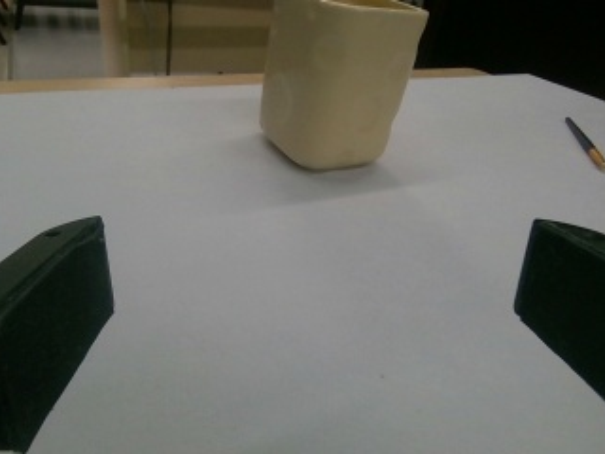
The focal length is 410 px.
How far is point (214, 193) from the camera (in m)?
0.262
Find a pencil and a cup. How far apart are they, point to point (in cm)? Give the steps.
Pencil: at (585, 142), depth ≈ 41.5 cm
Cup: at (341, 80), depth ≈ 25.5 cm
Difference in the image plane ≈ 27.9 cm
Depth difference = 41.5 - 25.5 = 16.0 cm
Straight-line distance = √(difference in the image plane² + depth difference²) = √(27.9² + 16.0²) = 32.2 cm
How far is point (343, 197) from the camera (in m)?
0.278
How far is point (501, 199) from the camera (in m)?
0.306
